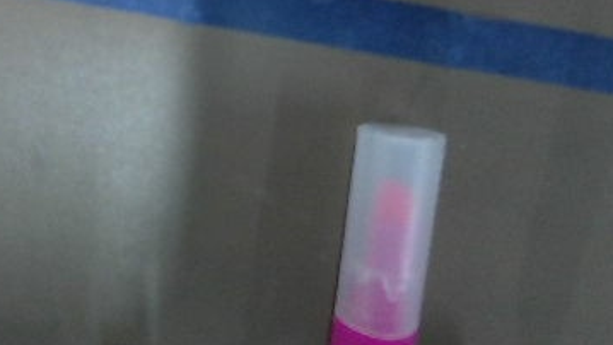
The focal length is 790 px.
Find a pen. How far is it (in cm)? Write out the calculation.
Position in the image: (398, 157)
Opposite edges: (332, 330), (415, 342)
Apparent span = √((415 − 332)² + (342 − 330)²) = 84 px
True span ≈ 1.5 cm
Distance from the camera = focal length × true span ÷ apparent span = 790 × 1.5 ÷ 84 = 14.1 cm
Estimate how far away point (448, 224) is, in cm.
15.1
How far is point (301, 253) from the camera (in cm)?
15.0
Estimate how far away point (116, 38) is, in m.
0.14
